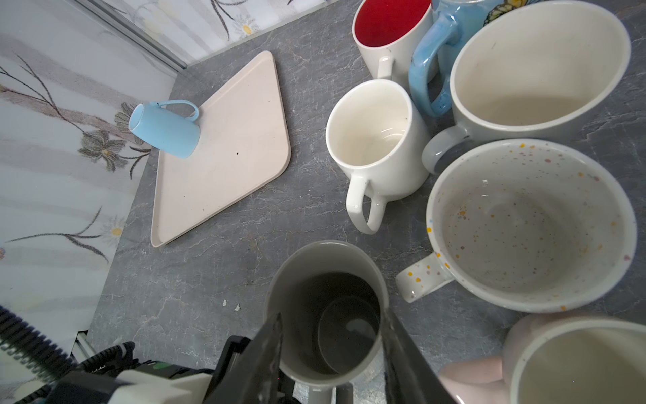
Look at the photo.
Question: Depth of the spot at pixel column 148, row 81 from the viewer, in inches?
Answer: Roughly 26.2 in from the viewpoint.

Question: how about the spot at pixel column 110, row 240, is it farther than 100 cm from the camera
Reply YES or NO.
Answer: NO.

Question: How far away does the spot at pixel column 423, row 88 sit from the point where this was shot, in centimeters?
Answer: It's roughly 18.8 cm from the lens.

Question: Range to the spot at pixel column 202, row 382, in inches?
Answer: 5.5 in or so.

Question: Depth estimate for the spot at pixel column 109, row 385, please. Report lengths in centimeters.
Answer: 9.6 cm.

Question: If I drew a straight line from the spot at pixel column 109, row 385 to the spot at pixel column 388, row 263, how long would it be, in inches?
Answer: Roughly 8.5 in.

